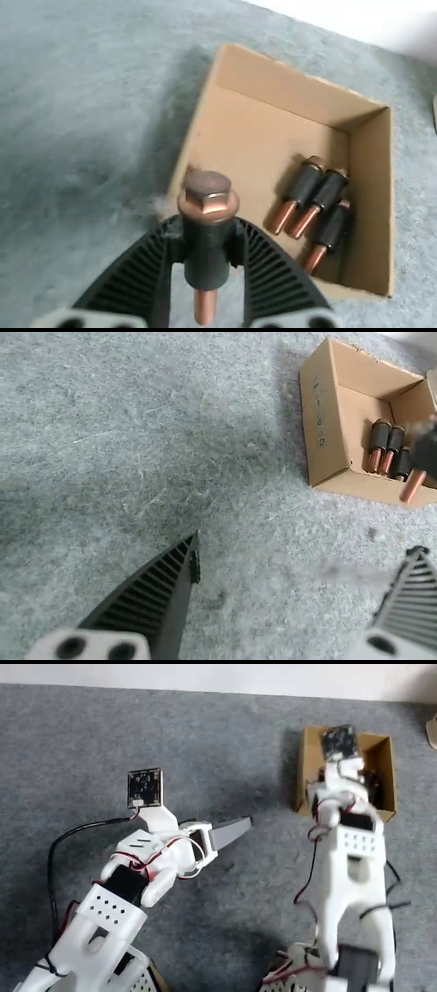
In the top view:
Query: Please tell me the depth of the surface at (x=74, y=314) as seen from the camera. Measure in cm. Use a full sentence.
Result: Along the camera's viewing axis, the surface at (x=74, y=314) is 7.1 cm out.
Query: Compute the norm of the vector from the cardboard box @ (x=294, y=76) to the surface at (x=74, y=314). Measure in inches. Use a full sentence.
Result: The straight-line distance between the cardboard box @ (x=294, y=76) and the surface at (x=74, y=314) is 9.2 in.
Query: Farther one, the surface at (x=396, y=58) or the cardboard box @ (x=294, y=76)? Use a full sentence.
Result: Out of the surface at (x=396, y=58) and the cardboard box @ (x=294, y=76), the one further from the camera is the surface at (x=396, y=58).
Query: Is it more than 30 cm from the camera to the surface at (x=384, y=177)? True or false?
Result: false
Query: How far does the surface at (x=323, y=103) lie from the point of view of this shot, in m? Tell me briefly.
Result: The depth of the surface at (x=323, y=103) is 0.275 m.
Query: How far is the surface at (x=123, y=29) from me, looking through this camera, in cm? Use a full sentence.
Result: The distance from the camera to the surface at (x=123, y=29) is 28.3 cm.
